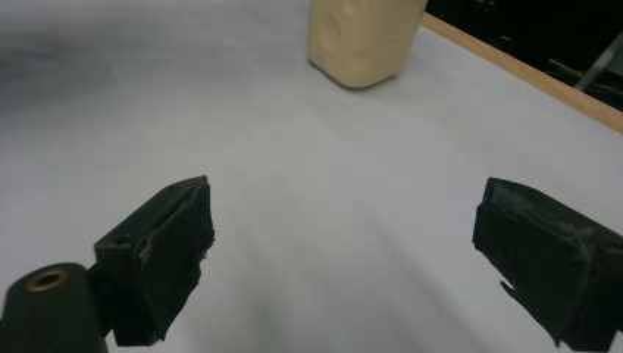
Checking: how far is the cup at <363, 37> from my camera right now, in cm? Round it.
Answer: 26
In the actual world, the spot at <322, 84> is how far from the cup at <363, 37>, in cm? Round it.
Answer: 6
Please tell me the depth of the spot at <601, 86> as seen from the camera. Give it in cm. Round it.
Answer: 139
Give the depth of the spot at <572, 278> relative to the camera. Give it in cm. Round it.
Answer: 6
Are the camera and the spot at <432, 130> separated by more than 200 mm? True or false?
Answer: true
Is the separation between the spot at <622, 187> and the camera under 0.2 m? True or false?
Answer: false
